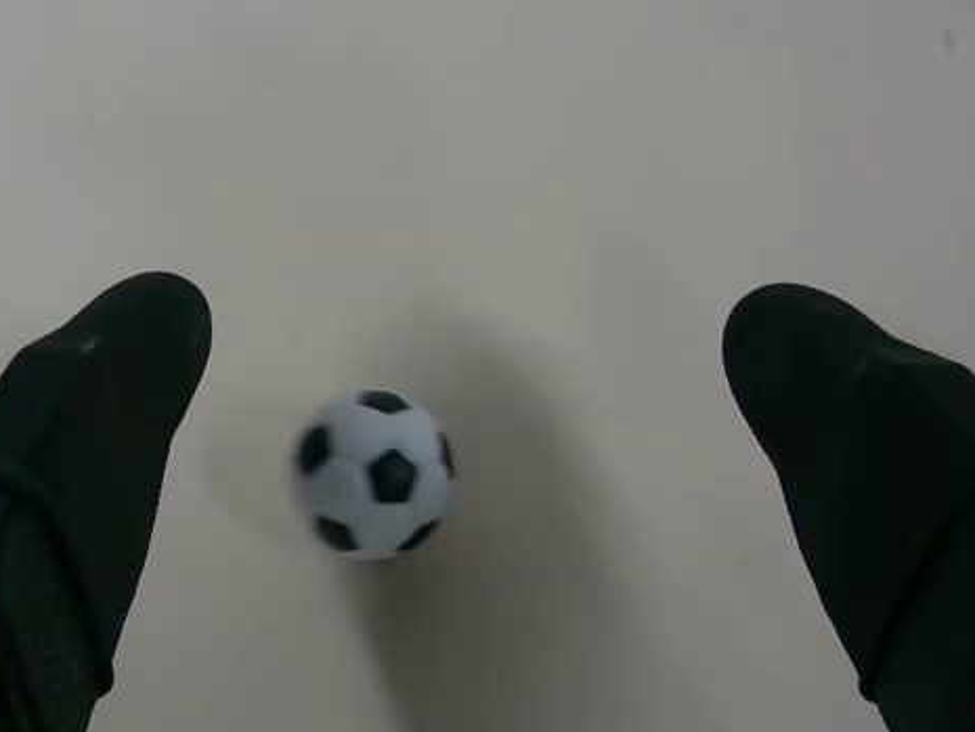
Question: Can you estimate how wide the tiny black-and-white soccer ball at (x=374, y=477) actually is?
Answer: ~21 millimetres

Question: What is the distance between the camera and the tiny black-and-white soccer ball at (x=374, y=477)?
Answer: ~110 millimetres

